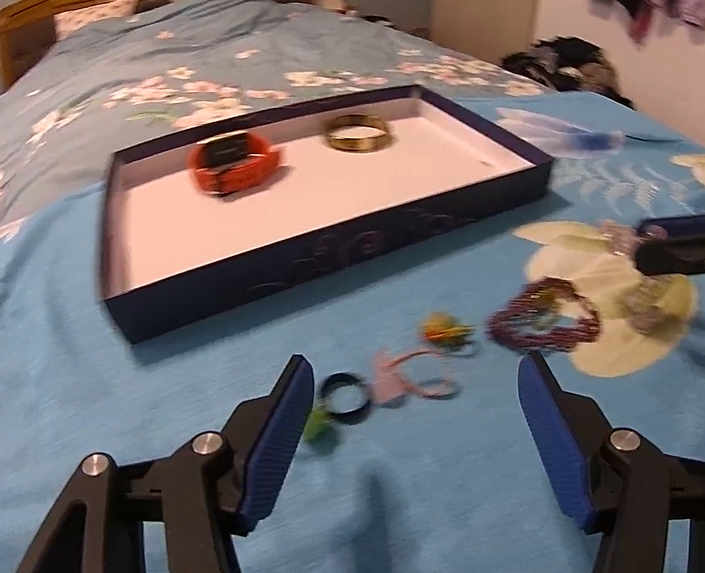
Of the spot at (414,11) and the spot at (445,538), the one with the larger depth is the spot at (414,11).
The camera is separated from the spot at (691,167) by 0.323 metres.
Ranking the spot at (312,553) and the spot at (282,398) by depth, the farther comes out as the spot at (312,553).
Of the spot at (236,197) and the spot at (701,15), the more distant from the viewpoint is the spot at (701,15).
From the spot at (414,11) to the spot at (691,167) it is 2.530 metres.
